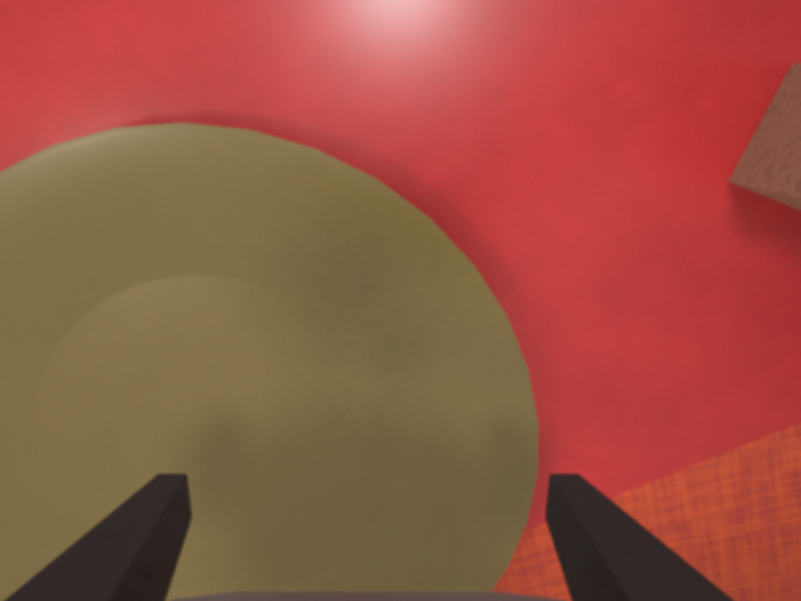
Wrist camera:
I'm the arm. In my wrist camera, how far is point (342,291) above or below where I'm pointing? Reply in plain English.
Jog 2.5 centimetres up.
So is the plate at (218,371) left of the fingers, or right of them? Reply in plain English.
Left, that's it.
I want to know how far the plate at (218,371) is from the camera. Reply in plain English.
Close to 25.3 centimetres.
